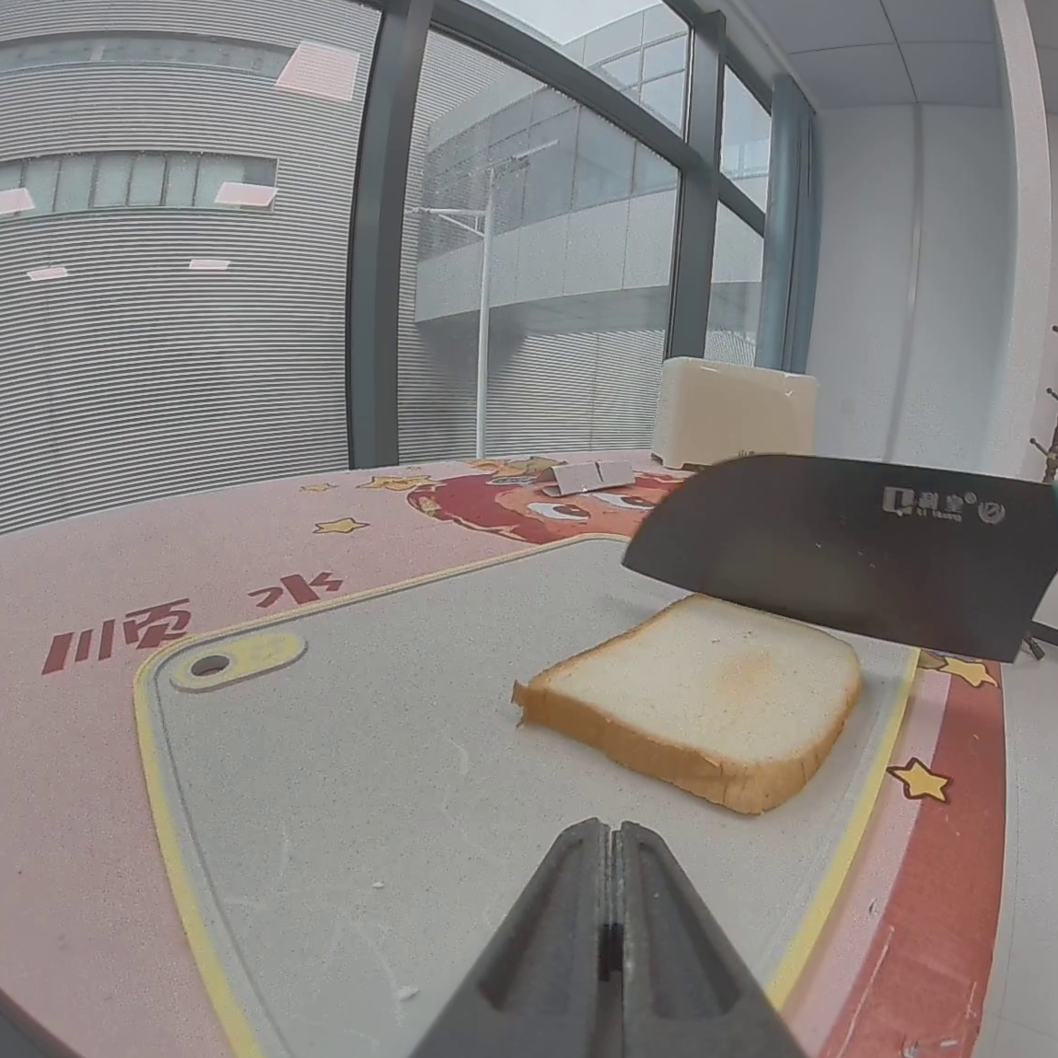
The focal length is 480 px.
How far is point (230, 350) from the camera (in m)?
0.849
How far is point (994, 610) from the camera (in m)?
0.137
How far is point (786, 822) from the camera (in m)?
0.099
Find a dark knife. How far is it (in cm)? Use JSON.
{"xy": [854, 549], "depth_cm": 15.6}
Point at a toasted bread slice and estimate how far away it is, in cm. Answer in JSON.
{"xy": [708, 715], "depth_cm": 11.9}
